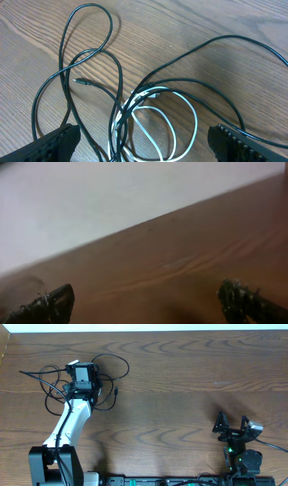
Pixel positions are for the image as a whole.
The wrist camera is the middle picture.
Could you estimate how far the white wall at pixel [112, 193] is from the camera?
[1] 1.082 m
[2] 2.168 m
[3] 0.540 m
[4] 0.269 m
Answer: [3] 0.540 m
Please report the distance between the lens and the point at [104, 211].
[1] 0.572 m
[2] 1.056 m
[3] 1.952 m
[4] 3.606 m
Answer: [1] 0.572 m
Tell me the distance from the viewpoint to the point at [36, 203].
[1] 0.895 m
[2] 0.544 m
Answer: [2] 0.544 m
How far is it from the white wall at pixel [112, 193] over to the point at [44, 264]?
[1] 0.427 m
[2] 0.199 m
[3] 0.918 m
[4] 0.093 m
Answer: [1] 0.427 m
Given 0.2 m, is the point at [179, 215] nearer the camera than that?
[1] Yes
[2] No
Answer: [2] No
